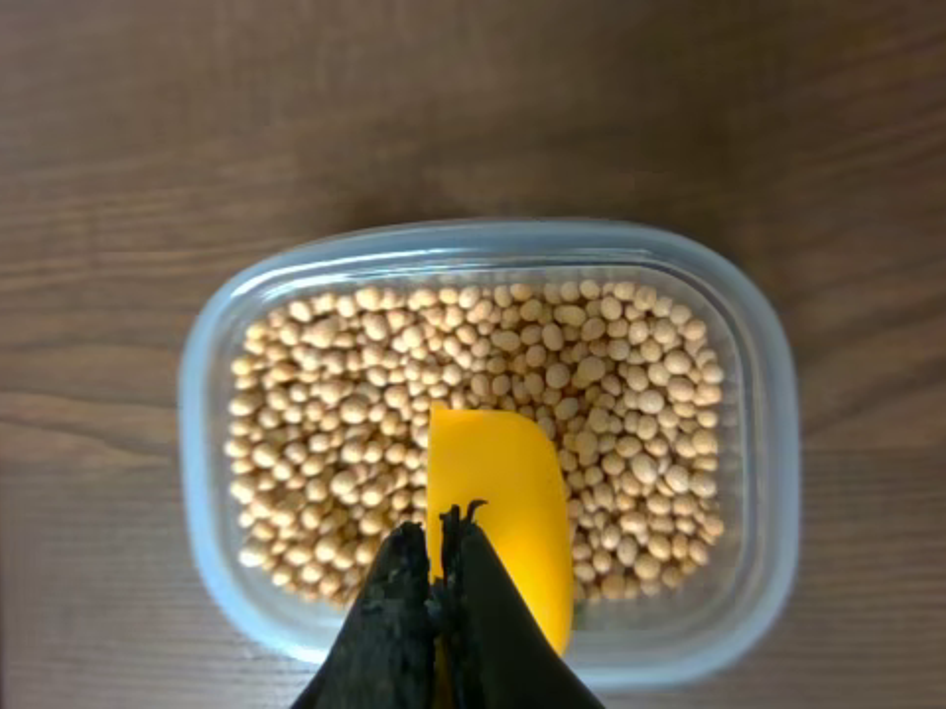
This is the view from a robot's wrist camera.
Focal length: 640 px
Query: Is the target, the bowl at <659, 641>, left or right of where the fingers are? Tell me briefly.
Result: right
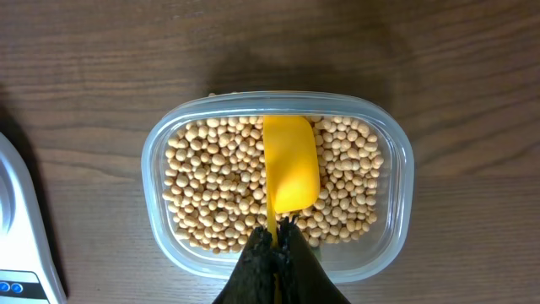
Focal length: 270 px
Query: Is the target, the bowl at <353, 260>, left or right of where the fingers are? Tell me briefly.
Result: right
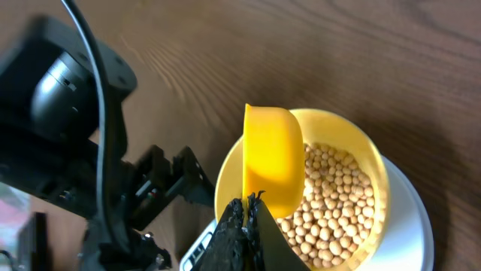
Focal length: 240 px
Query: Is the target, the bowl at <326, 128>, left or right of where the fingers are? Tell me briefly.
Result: right
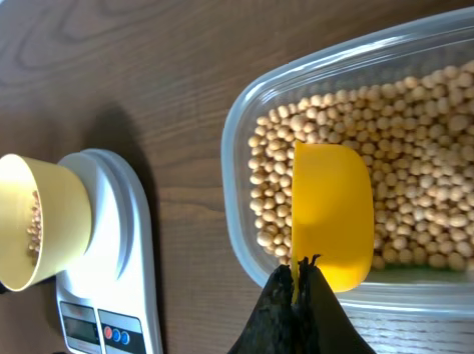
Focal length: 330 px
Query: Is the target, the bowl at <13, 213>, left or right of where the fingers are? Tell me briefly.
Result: left
